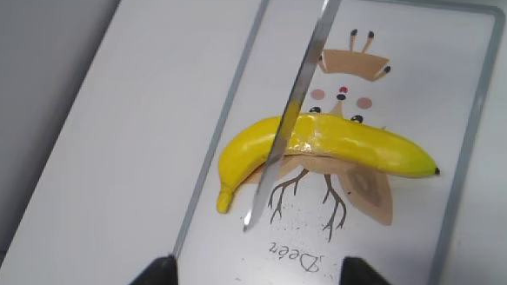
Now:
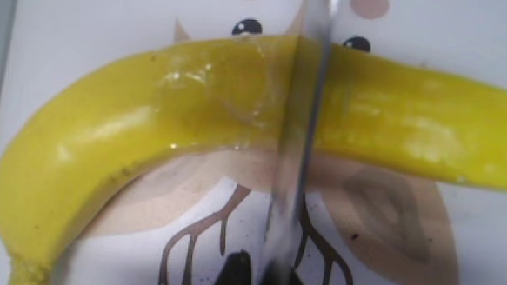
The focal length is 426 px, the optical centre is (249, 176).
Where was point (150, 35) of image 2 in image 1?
[278, 111]
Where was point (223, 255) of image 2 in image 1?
[294, 195]
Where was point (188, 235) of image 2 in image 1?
[282, 186]
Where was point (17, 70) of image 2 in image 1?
[229, 122]
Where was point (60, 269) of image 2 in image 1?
[233, 195]
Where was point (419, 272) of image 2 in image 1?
[375, 210]
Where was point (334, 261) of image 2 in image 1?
[339, 202]
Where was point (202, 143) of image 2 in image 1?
[289, 145]
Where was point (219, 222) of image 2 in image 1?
[294, 182]
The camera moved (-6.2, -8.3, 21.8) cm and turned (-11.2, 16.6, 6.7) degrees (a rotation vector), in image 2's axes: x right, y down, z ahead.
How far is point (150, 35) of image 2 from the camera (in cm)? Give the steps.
Match in image 1: (278, 111)
Lens distortion: small
With the camera's turn undone = (278, 111) rotated by (11.2, -16.6, -6.7) degrees = (137, 23)
Parallax in x = 137 − 150 = -13 px
Pixels from centre = 137 − 249 = -112 px
Depth = (focal length × move right − pixels from centre × move ahead) / parallax = (426 × (-6.2) − (-112) × 21.8) / (-13) = (-2641.2 − (-2441.6)) / (-13) = -199.6 / (-13) = 15.4 cm
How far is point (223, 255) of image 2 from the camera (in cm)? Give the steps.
Match in image 1: (294, 195)
Lens distortion: small
With the camera's turn undone = (294, 195) rotated by (11.2, -16.6, -6.7) degrees = (166, 112)
Parallax in y = 112 − 255 = -143 px
Pixels from centre = 112 − 176 = -64 px
Depth = (focal length × move down − pixels from centre × move ahead) / parallax = (426 × (-8.3) − (-64) × 21.8) / (-143) = (-3535.8 − (-1395.2)) / (-143) = -2140.6 / (-143) = 15.0 cm
